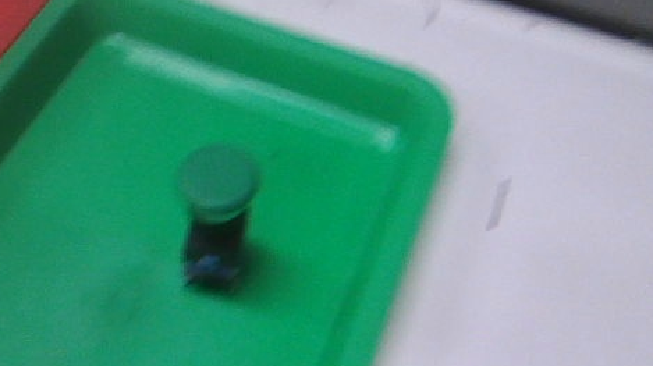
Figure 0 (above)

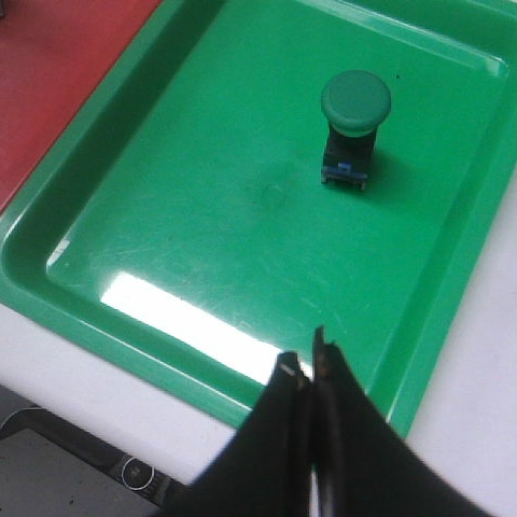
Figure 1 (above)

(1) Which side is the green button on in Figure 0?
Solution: left
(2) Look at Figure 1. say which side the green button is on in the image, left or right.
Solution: right
